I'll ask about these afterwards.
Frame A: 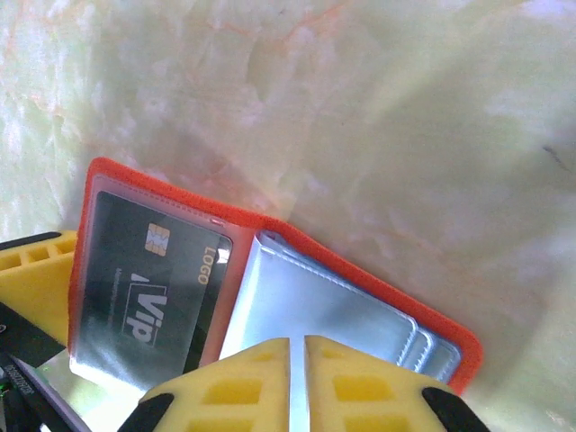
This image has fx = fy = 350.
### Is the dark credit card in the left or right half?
left

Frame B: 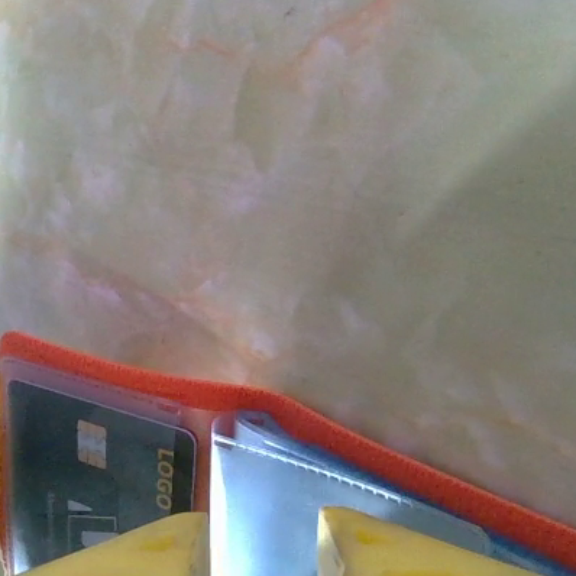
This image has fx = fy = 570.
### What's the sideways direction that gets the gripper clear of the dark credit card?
right

